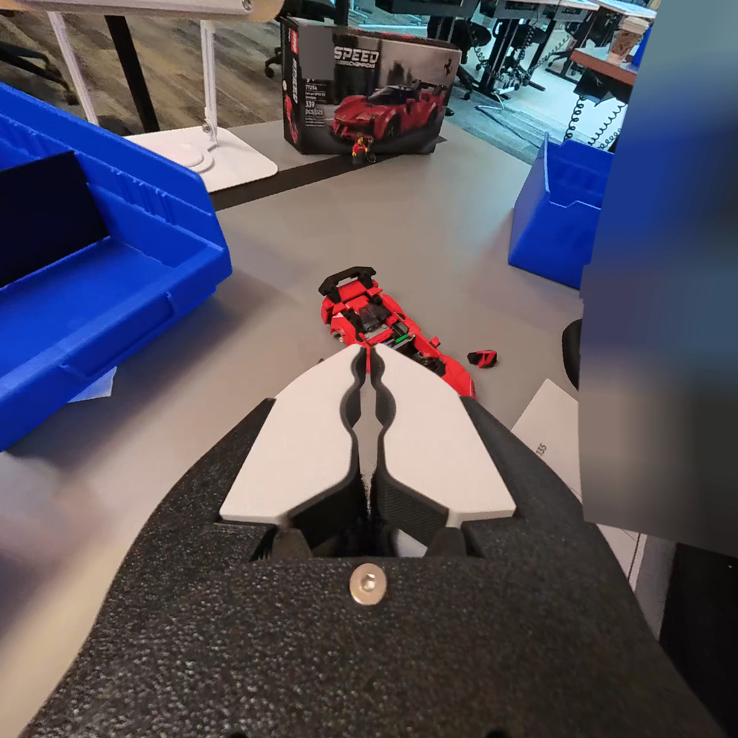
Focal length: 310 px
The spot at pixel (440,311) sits 35 cm from the camera.
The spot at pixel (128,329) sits 21 cm from the camera.
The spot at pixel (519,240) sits 40 cm from the camera.
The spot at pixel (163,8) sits 30 cm from the camera.
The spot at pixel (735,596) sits 23 cm from the camera.
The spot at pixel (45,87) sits 178 cm from the camera.
